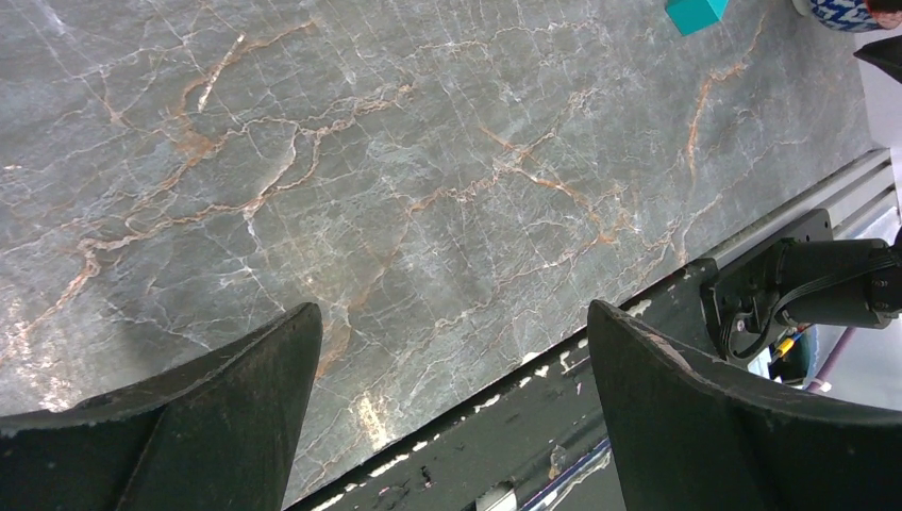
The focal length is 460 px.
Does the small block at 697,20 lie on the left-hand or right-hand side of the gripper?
right
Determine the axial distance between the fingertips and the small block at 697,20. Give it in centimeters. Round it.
23
